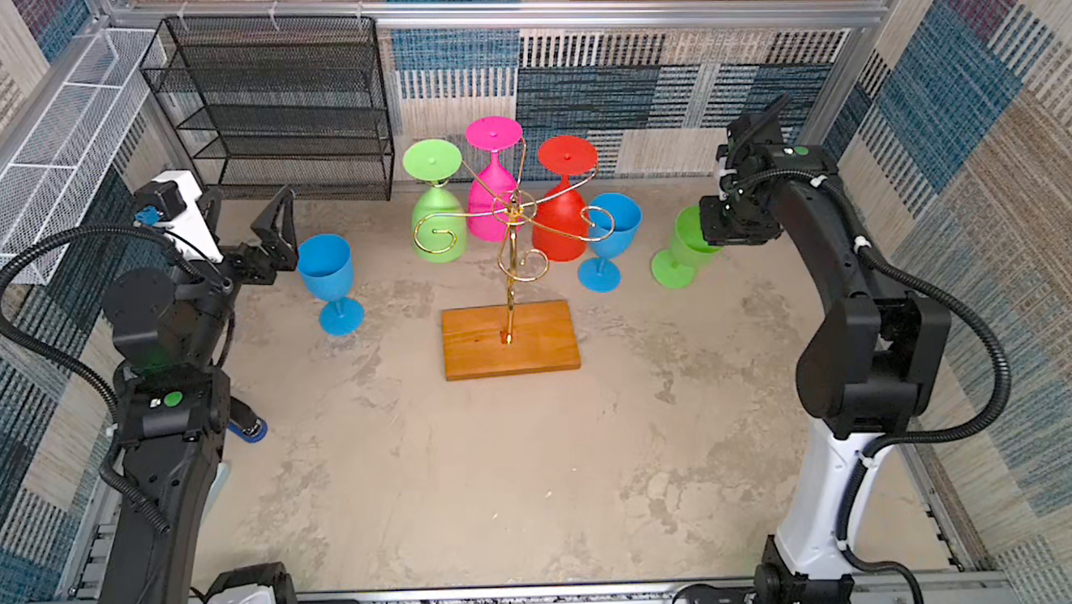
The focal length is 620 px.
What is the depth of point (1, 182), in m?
0.702
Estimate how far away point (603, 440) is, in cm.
91.0
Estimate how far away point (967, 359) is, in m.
0.833
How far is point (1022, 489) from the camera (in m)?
0.751
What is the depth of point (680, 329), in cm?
101.8
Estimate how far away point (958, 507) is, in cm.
85.6
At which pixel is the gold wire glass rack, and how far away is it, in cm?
(433, 230), 84.1 cm
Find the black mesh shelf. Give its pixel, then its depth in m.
(260, 100), 1.105 m
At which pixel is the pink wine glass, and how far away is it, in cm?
(495, 202), 76.8 cm
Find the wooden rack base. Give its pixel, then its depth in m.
(498, 338), 0.989 m
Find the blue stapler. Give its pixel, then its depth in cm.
(243, 420), 87.5 cm
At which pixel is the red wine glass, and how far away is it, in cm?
(560, 221), 84.0 cm
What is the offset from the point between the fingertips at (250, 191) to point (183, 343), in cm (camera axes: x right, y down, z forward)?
-1.0, 14.7, -13.6
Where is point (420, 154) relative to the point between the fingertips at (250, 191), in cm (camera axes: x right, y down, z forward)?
17.8, -5.8, 11.7
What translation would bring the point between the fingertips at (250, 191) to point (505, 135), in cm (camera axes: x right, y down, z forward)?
28.9, -8.6, 13.3
